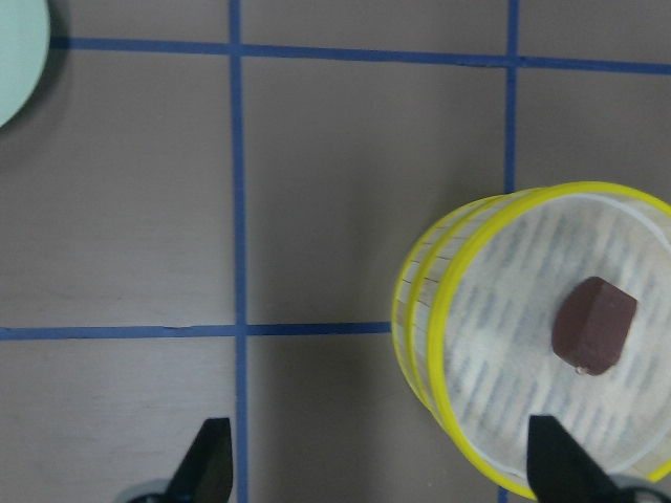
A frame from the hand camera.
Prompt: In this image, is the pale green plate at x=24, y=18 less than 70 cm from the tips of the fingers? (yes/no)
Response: Yes

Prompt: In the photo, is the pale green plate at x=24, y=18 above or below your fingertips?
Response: Above

